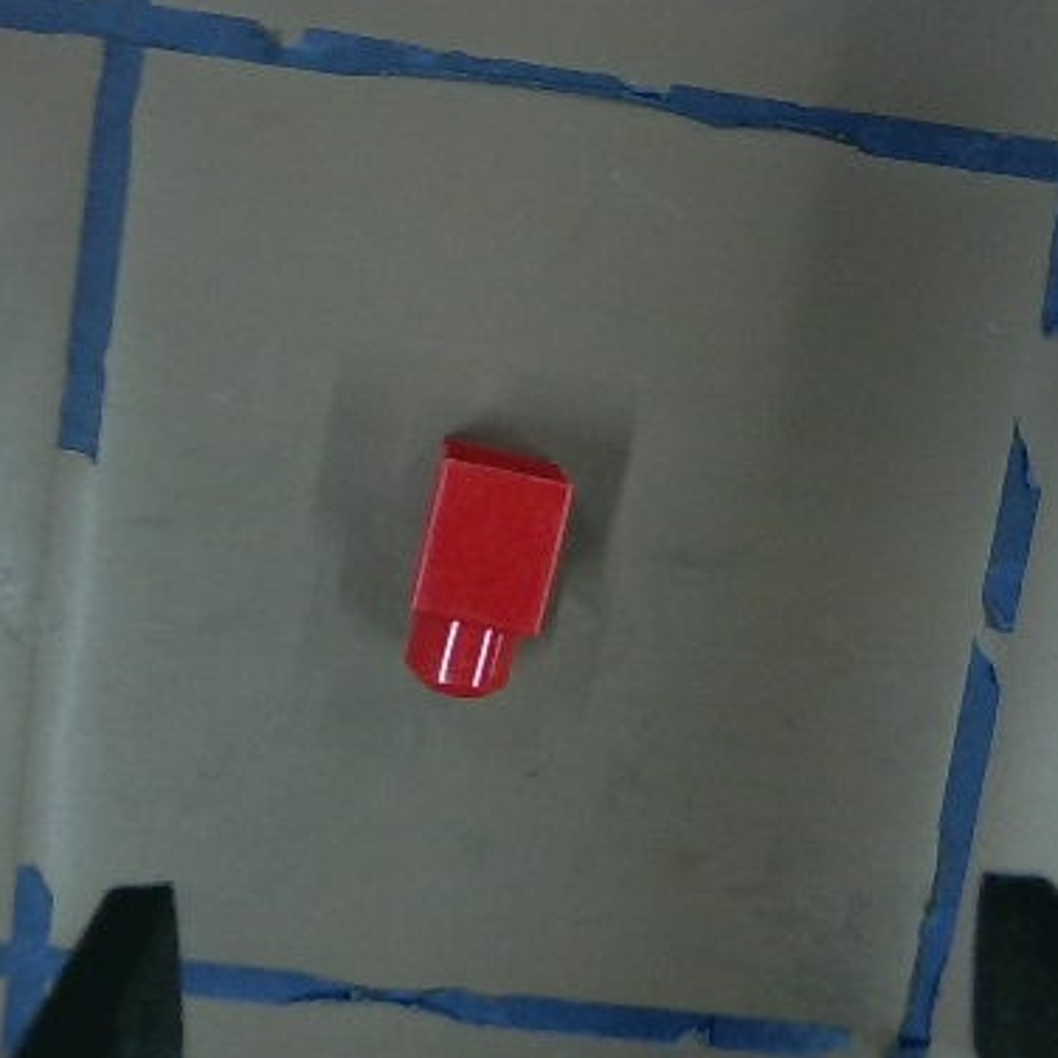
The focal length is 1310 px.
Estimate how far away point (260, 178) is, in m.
0.316
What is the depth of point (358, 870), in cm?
34.2
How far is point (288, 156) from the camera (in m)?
0.316
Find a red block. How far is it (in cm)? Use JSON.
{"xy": [488, 564], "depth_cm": 29.9}
